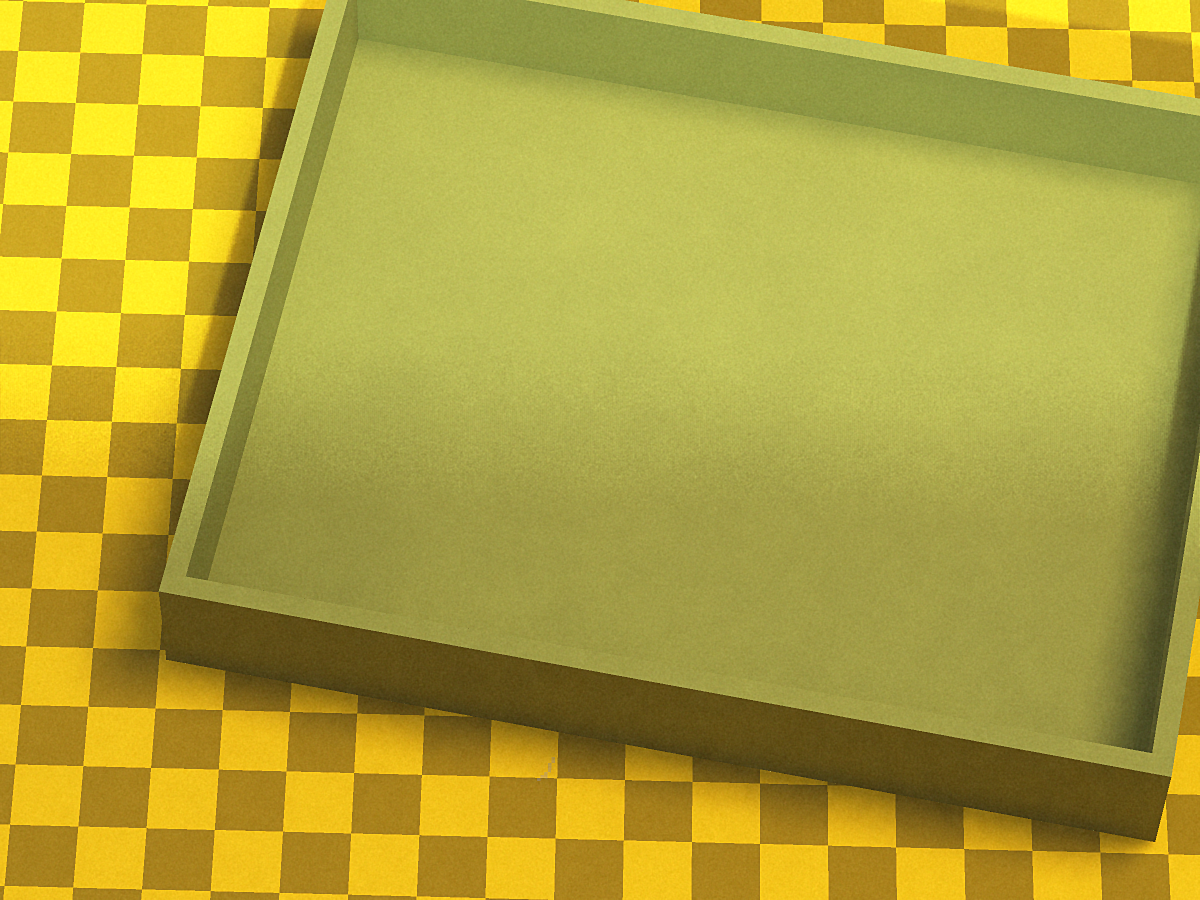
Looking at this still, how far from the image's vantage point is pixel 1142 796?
2.947ft

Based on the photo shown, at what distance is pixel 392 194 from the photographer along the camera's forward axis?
3.217 ft

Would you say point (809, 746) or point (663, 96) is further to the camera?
point (663, 96)

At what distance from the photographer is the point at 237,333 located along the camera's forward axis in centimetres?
93.6

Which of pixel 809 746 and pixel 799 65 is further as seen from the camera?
pixel 799 65

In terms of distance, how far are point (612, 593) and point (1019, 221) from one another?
0.386 ft

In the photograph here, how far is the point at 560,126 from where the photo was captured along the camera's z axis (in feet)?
3.248

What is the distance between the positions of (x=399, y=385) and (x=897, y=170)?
0.111m

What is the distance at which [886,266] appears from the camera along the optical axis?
3.196ft

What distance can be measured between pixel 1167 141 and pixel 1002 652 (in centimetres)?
11.5

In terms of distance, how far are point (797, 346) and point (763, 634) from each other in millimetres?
65

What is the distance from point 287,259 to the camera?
37.81 inches

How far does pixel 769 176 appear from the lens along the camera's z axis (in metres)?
0.985

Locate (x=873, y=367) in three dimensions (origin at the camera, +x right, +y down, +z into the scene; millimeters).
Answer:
(53, -16, 962)

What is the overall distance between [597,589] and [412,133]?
111mm

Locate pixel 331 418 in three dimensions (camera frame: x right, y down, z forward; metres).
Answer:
(-0.052, -0.006, 0.953)

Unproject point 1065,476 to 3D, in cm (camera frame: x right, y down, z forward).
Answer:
(8.9, 0.5, 94.9)

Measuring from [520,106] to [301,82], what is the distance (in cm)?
4.5

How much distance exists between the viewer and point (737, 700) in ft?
2.946

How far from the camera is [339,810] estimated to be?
912 millimetres
